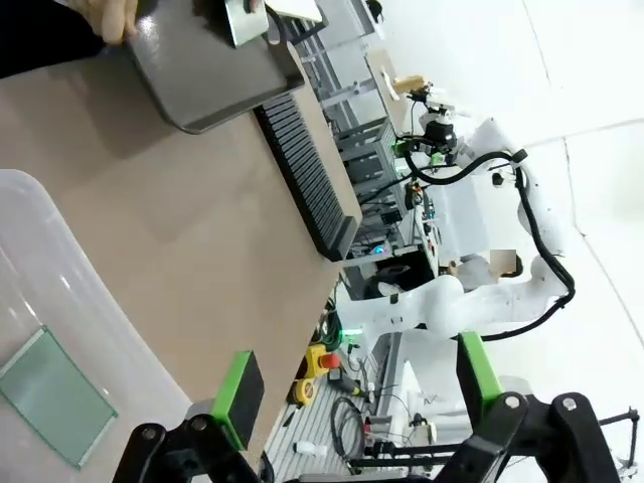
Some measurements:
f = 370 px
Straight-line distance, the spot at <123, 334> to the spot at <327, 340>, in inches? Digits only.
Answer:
31.0
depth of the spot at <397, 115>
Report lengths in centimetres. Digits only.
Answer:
255.2
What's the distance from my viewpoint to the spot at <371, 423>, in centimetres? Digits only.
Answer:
117.8
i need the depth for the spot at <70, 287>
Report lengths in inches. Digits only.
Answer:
9.6
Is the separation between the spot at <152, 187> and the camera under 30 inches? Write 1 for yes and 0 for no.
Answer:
1
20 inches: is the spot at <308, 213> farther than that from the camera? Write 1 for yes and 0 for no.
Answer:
1
